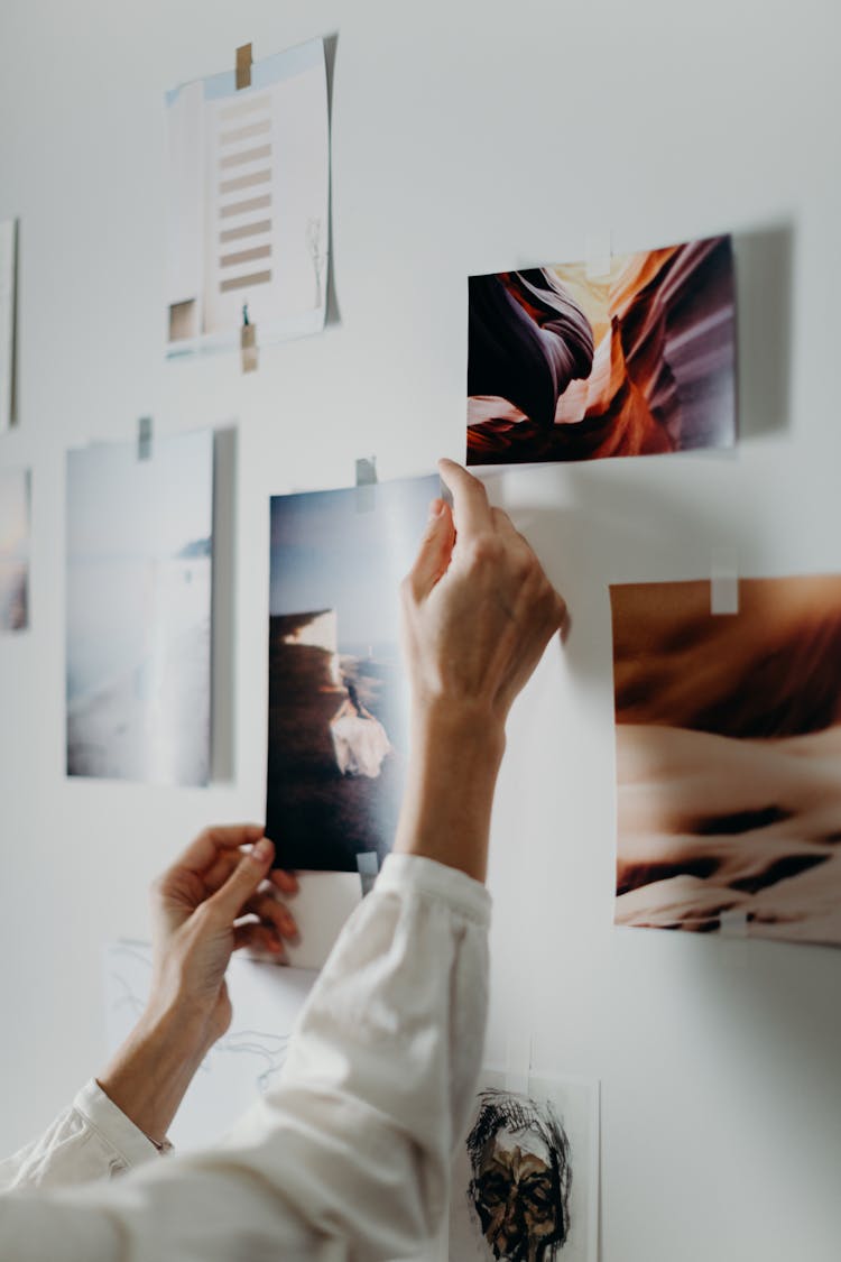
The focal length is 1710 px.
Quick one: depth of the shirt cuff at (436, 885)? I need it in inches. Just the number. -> 46.8
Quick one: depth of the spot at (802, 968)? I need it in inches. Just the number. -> 49.8
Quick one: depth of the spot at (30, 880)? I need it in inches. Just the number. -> 66.2
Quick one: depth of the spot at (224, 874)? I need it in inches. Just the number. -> 59.5
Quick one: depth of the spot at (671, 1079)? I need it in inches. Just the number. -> 51.5
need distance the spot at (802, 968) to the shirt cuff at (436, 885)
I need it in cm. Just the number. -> 29.1
